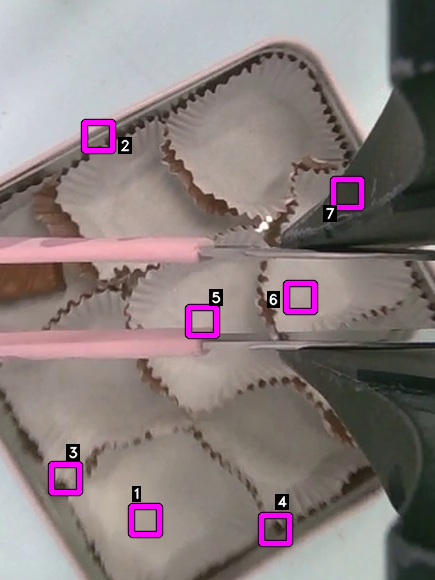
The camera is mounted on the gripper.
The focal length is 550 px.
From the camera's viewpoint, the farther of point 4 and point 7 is point 4.
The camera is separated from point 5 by 24.4 cm.
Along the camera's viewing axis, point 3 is 23.4 cm out.
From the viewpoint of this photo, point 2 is 21.9 cm away.
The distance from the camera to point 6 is 24.4 cm.
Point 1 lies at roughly 25.2 cm from the camera.
